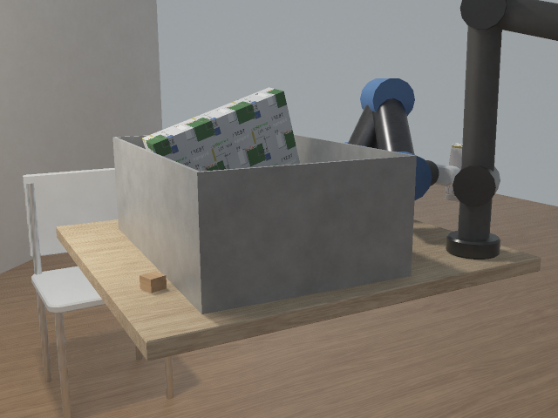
[request] Which sits in front relative to the camera, pixel (455, 184) or the block at (153, 281)?
[reply] the block at (153, 281)
[request] So how far away from us is pixel (489, 397) in this picture?
[reply] roughly 2.32 m
[request] How far does pixel (214, 117) lie from the point of view of this shot?
[reply] roughly 1.19 m
[request] I need to know: is pixel (404, 182) over 2 m from the camera? Yes or no?
[reply] no
[request] Checking: how far is the block at (153, 281) from pixel (455, 184)?
[reply] roughly 0.61 m
[request] Checking: how far is pixel (285, 341) from my camera right now?
[reply] roughly 2.81 m
